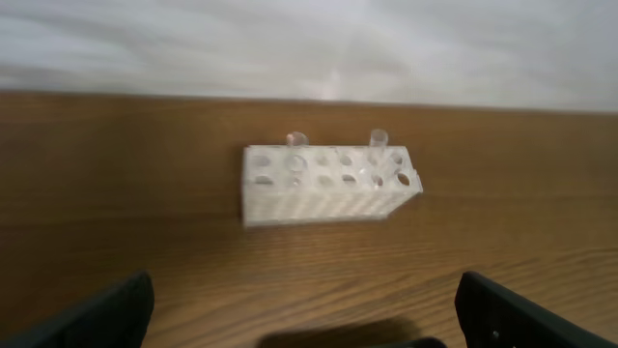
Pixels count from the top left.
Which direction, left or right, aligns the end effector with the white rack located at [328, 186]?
right
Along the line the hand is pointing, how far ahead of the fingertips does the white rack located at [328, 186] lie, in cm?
20.5
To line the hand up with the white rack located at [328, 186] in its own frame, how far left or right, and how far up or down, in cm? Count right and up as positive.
1.3, -7.5
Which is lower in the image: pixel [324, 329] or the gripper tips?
pixel [324, 329]
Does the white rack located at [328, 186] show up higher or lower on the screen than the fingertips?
higher
